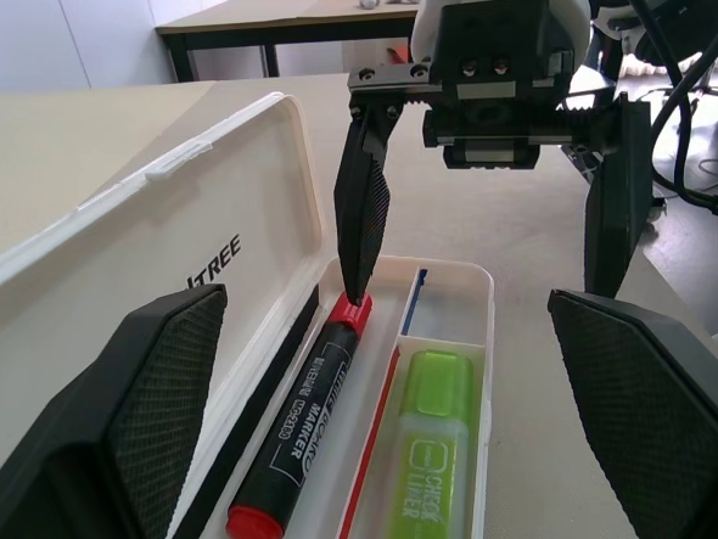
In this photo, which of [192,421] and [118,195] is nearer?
[192,421]

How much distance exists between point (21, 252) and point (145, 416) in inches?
2.40

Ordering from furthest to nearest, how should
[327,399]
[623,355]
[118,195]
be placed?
[327,399] → [118,195] → [623,355]

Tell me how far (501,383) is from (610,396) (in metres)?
0.125

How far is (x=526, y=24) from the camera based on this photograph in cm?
15.6

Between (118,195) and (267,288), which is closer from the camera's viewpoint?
(118,195)

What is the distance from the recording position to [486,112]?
18.7 cm

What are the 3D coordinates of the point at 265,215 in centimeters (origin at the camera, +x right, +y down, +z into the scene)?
(-3.7, -2.1, 19.2)

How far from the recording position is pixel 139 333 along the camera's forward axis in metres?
0.070

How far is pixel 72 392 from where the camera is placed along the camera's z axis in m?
0.061

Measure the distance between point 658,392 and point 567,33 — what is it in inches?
5.66

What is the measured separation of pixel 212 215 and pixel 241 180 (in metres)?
0.020

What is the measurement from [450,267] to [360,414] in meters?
0.091

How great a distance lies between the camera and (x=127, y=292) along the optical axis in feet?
0.436

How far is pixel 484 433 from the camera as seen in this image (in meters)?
0.158

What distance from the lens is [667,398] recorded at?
2.56 inches

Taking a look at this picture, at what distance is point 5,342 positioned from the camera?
100mm

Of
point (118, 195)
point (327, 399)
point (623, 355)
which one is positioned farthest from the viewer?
point (327, 399)

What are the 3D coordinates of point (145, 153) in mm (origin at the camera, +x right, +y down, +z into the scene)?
(-213, -116, 477)

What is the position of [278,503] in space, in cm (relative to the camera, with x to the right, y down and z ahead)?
(-2.4, 6.8, 13.9)

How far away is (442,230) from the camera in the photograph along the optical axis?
311mm

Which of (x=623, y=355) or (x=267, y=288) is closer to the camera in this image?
(x=623, y=355)
